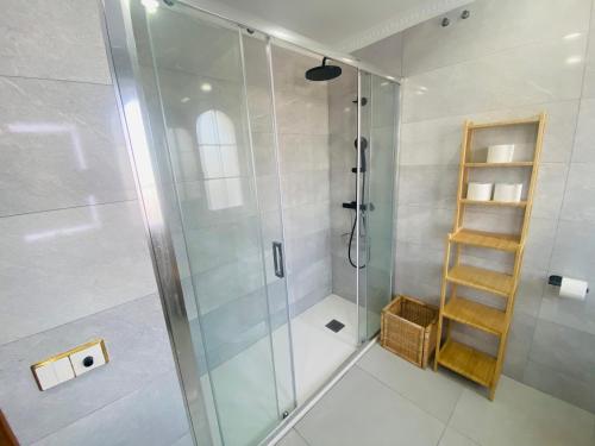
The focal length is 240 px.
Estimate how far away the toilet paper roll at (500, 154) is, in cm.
140.1
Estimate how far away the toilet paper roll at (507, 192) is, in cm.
140.3
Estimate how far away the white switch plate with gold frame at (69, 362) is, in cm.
67.9
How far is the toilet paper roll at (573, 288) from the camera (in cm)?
133.9
